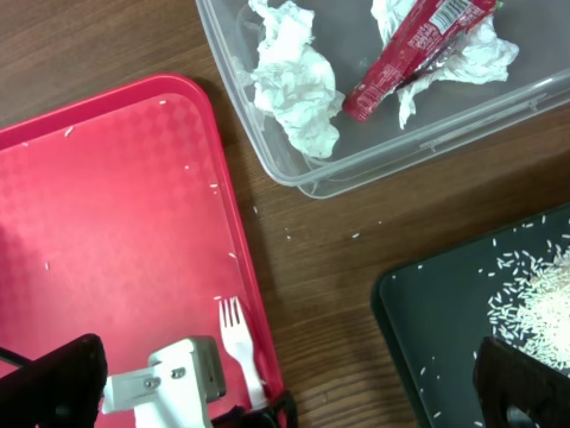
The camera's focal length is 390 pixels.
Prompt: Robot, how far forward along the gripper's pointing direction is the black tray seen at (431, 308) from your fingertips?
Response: ~7.2 inches

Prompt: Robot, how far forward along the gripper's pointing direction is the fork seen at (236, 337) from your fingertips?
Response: ~7.3 inches

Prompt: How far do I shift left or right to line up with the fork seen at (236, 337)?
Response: left: 1.8 inches

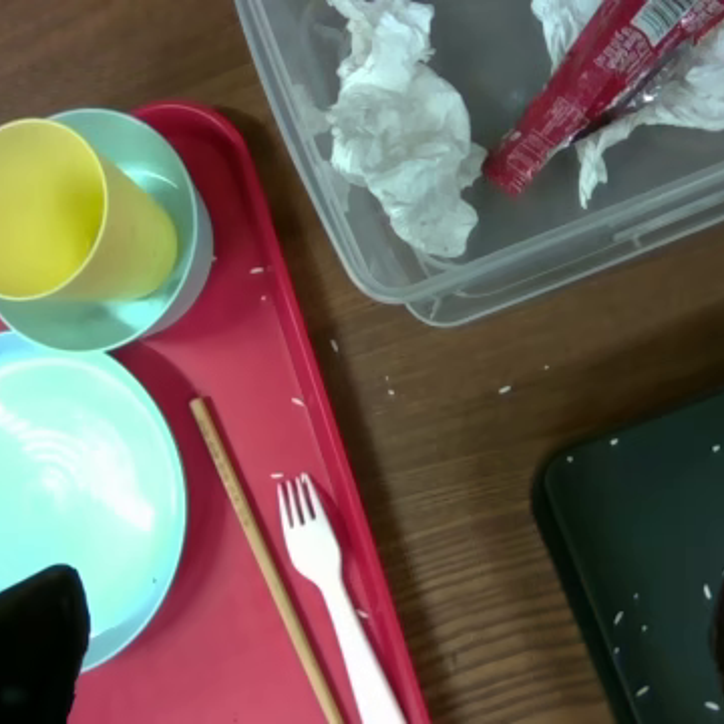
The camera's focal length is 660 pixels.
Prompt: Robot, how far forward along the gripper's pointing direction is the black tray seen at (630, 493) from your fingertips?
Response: ~7.4 inches

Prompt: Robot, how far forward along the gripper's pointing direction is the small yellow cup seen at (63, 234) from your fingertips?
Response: ~9.3 inches

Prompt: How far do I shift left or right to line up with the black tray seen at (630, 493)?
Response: right: 4.3 inches

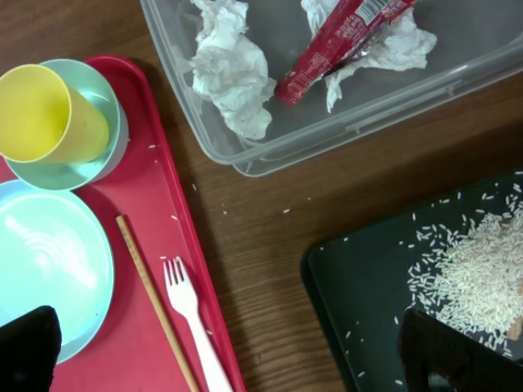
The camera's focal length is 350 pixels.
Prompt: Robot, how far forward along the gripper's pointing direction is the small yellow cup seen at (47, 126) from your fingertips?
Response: ~9.3 inches

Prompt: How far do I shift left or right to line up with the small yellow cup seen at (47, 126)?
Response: left: 6.4 inches

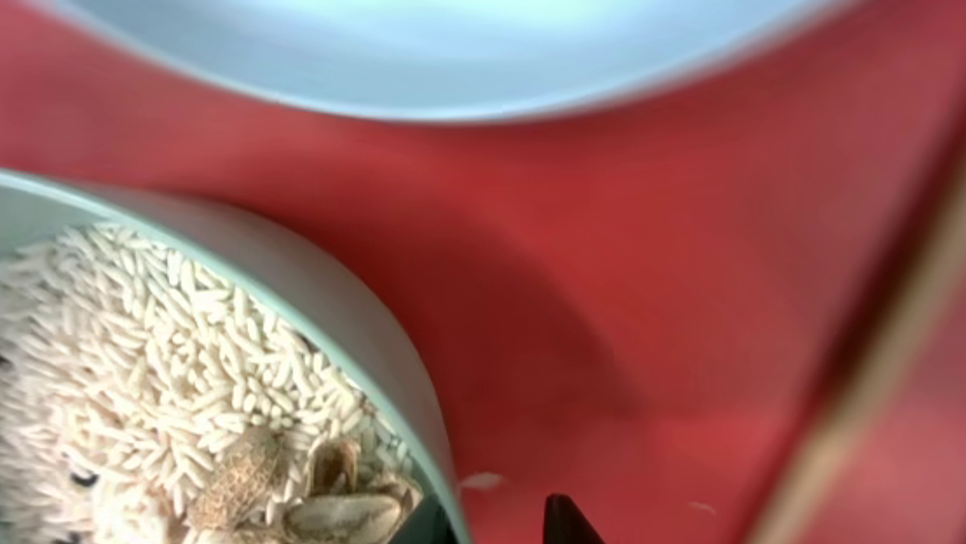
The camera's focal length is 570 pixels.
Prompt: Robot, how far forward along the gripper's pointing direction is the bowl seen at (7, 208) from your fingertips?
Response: ~1.0 inches

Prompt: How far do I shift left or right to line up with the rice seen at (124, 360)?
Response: left: 2.9 inches

